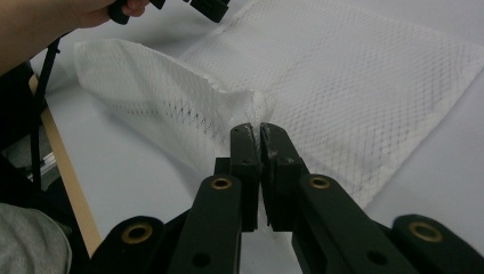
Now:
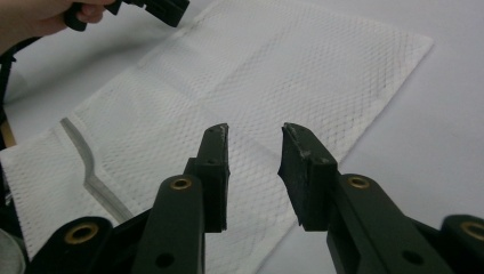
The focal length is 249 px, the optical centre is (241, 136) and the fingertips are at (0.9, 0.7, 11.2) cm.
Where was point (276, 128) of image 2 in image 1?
[325, 135]
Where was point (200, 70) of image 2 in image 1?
[241, 70]
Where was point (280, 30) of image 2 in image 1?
[324, 32]
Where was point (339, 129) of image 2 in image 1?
[393, 141]
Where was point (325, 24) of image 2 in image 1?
[373, 29]
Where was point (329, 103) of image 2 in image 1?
[380, 113]
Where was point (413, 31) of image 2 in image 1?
[470, 41]
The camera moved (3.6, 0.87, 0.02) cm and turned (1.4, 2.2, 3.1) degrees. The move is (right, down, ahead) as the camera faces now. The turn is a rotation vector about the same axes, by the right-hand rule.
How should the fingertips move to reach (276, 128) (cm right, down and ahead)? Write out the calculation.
Match in image 1: (325, 135)
Lens distortion: small
Without the rotation = (325, 135) rotated by (-1.4, -2.2, -3.1) degrees = (314, 137)
Disparity in x = 314 - 276 = 38 px
Pixels from centre = 314 - 241 = 73 px
Depth = (focal length * move right - pixels from centre * move ahead) / disparity = (249 * 3.6 - 73 * 0.02) / 38 = (896.4 - 1.46) / 38 = 894.94 / 38 = 23.6 cm
Right of the camera = (x - centre x) * depth / focal length = (276 - 241) * 23.6 / 249 = 3.3 cm
Down from the camera = (y - centre y) * depth / focal length = (128 - 136) * 23.6 / 249 = -0.8 cm
Offset = (right, down, depth) - fingertips = (3.3, -0.8, 23.6) - (0.9, 0.7, 11.2) = (2.4, -1.5, 12.4) cm
Would the fingertips close on that exact spot? no
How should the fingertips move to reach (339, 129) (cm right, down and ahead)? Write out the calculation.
Match in image 1: (393, 141)
Lens distortion: small
Without the rotation = (393, 141) rotated by (-1.4, -2.2, -3.1) degrees = (380, 139)
Disparity in x = 380 - 339 = 41 px
Pixels from centre = 380 - 241 = 139 px
Depth = (focal length * move right - pixels from centre * move ahead) / disparity = (249 * 3.6 - 139 * 0.02) / 41 = (896.4 - 2.78) / 41 = 893.62 / 41 = 21.8 cm
Right of the camera = (x - centre x) * depth / focal length = (339 - 241) * 21.8 / 249 = 8.6 cm
Down from the camera = (y - centre y) * depth / focal length = (129 - 136) * 21.8 / 249 = -0.6 cm
Offset = (right, down, depth) - fingertips = (8.6, -0.6, 21.8) - (0.9, 0.7, 11.2) = (7.7, -1.3, 10.6) cm
Would the fingertips close on that exact spot? no
